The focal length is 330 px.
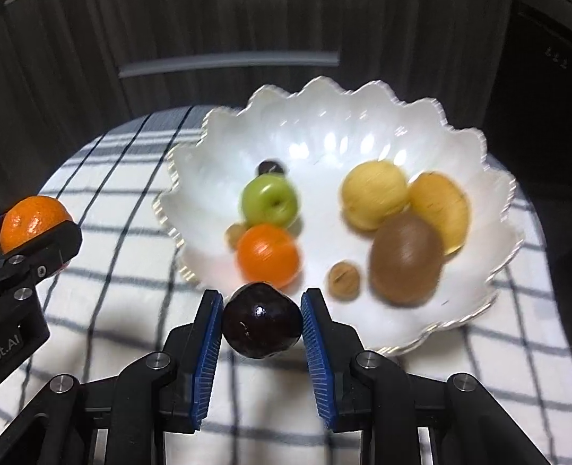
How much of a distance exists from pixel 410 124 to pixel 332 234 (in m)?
0.149

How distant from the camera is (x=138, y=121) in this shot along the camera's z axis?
1.408 feet

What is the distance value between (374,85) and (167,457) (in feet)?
1.264

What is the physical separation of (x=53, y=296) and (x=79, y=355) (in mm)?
72

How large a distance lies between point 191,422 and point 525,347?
0.874ft

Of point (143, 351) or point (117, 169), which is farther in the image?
point (117, 169)

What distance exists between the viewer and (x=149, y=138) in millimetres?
398

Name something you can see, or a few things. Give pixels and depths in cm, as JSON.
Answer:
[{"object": "dark plum", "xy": [261, 320], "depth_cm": 11.2}, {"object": "mandarin", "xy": [33, 222], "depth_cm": 12.1}]

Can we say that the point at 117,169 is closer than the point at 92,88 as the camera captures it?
Yes

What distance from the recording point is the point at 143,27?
2.100ft

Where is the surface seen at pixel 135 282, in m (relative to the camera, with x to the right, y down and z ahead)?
(-0.130, 0.045, 0.260)

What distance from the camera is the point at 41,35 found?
615 millimetres

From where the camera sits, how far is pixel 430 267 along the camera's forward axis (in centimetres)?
20.6

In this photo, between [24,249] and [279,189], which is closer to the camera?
[24,249]

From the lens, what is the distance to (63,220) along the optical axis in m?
0.133

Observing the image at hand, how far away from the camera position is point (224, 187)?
11.71 inches

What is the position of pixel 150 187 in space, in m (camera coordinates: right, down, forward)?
(-0.148, -0.048, 0.336)

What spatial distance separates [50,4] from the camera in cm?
54.3
